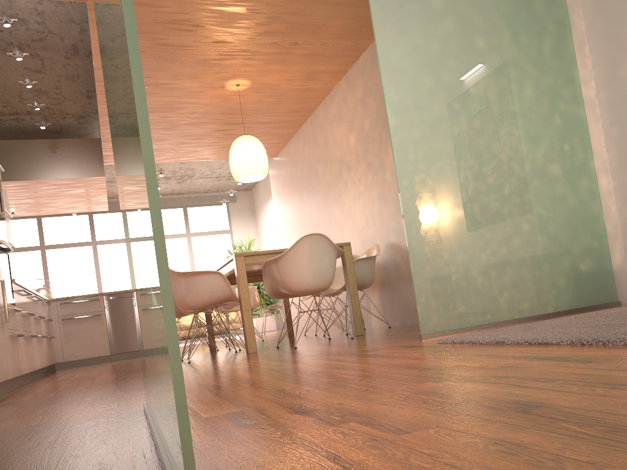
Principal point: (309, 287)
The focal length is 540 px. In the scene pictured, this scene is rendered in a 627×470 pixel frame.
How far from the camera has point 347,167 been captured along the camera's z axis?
6.18 metres

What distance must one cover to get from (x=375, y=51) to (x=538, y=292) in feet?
10.0

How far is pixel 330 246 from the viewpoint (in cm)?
430

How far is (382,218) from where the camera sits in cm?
554

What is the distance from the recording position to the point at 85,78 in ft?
21.0

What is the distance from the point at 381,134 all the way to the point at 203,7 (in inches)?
79.1

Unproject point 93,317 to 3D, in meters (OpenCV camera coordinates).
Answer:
(-2.75, 0.39, 6.88)

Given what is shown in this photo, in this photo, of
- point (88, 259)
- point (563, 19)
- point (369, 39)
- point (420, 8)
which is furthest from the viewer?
point (88, 259)

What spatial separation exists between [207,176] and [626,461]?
1121 cm

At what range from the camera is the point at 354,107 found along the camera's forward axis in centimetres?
583

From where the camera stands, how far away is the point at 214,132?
23.4 ft

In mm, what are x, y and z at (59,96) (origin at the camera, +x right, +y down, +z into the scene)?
(-3134, -2400, 6783)

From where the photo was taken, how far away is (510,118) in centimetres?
356

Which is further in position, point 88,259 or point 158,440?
point 88,259

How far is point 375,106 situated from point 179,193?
25.7 ft

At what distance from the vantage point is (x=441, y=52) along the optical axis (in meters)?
3.43

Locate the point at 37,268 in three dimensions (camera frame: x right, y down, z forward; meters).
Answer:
(-5.72, -0.39, 11.37)

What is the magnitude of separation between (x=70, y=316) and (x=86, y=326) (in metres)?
0.24

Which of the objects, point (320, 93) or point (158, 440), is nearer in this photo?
point (158, 440)

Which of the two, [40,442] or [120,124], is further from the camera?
[40,442]

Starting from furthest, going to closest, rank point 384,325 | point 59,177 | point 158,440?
point 59,177, point 384,325, point 158,440

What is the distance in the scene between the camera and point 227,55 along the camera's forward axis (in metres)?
5.16

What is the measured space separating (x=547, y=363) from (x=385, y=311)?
13.5 ft
